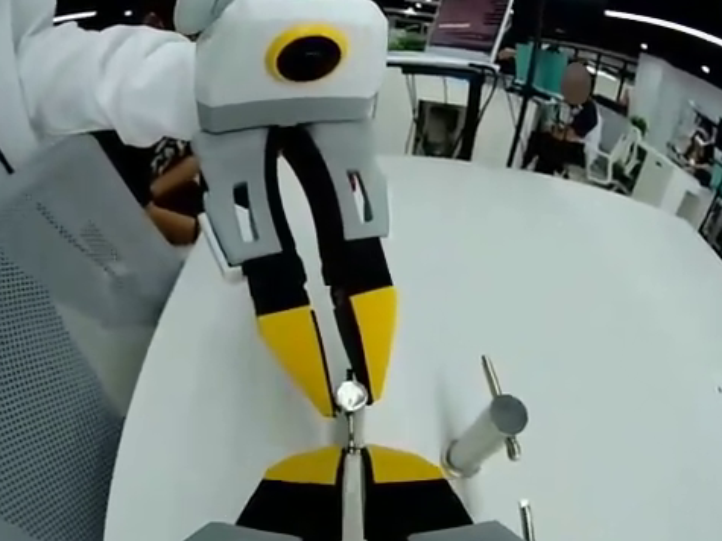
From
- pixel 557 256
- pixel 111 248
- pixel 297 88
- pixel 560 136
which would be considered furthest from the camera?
pixel 560 136

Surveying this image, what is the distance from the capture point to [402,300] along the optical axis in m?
0.251

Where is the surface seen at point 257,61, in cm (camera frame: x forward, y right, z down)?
(8.8, -3.3, -7.2)

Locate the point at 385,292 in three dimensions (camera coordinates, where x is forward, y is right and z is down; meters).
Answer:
(0.129, 0.010, 0.009)

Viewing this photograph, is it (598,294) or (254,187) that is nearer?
(254,187)

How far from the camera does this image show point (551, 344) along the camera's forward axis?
22.4cm

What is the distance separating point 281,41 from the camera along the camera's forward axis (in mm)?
82

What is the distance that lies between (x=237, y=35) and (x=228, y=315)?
0.197 m

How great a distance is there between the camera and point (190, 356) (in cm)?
19.7

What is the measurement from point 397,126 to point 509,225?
1.574m

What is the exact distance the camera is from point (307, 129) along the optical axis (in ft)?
0.438

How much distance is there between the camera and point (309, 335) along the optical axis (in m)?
0.114

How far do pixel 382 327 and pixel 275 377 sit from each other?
100mm

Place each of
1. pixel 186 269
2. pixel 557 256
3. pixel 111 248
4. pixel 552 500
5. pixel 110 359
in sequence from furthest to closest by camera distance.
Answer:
pixel 557 256, pixel 186 269, pixel 111 248, pixel 110 359, pixel 552 500

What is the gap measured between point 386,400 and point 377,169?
0.132 meters

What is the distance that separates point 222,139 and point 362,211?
71 millimetres

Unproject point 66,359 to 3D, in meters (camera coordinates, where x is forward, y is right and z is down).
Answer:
(0.143, -0.200, 0.054)

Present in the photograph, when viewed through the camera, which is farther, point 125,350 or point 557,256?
point 557,256

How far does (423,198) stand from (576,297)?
8.47 inches

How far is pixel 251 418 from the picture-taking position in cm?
16.8

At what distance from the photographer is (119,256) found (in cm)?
21.2

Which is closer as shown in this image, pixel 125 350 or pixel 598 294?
pixel 125 350

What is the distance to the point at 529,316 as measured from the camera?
246 mm
